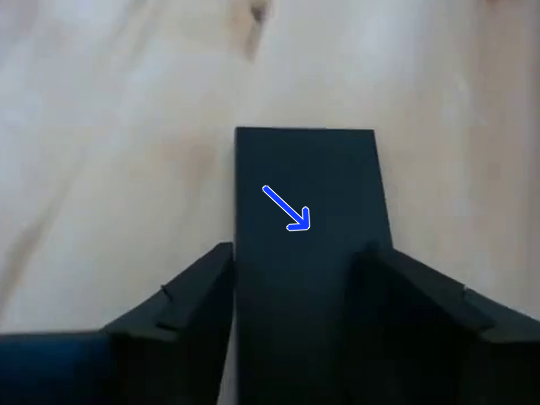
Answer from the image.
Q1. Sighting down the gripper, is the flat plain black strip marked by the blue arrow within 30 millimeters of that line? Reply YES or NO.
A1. YES

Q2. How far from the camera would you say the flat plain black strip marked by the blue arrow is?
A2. ~107 millimeters

